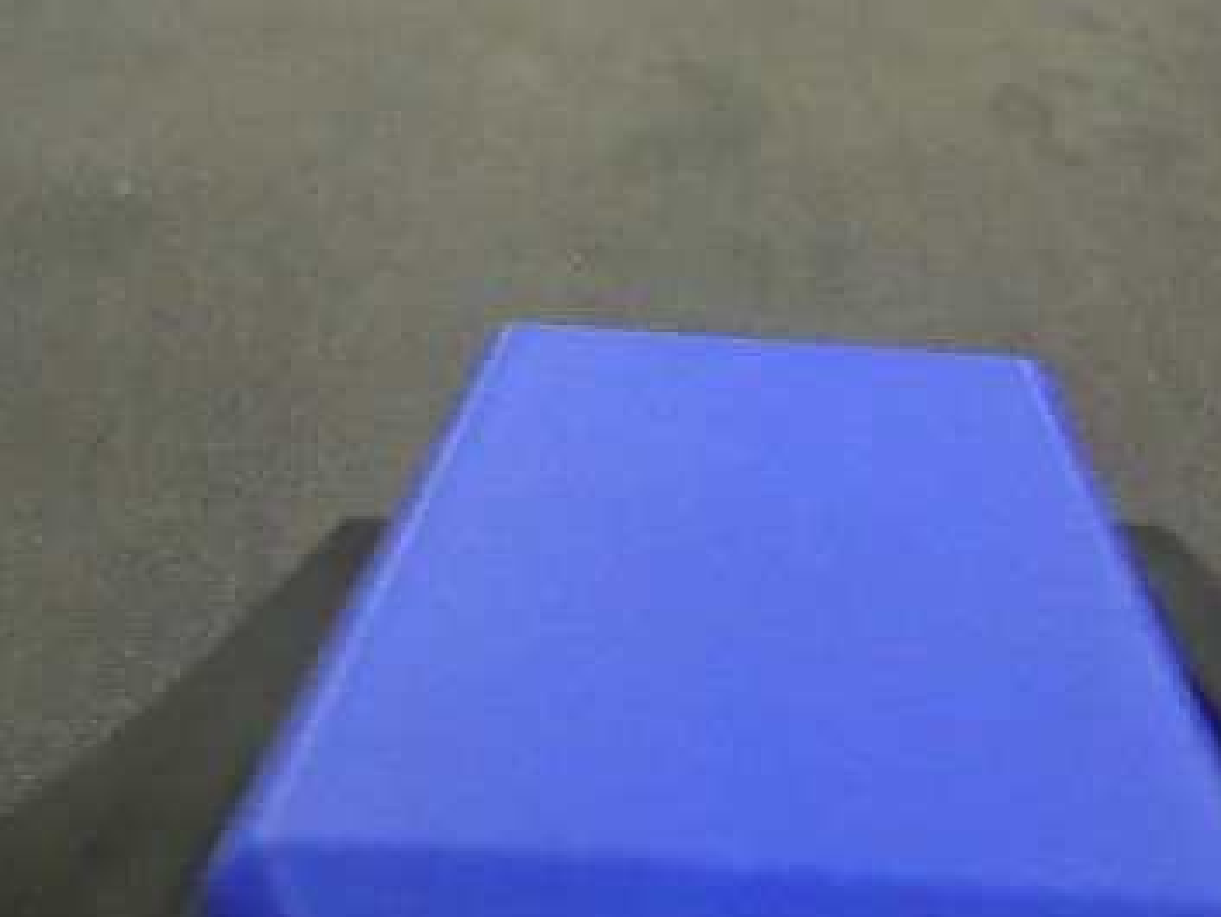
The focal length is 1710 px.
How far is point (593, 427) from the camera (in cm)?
11.5
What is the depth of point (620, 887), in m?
0.08
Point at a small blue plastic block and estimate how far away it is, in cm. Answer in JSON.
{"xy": [748, 752], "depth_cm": 8.5}
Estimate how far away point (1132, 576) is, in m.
0.10
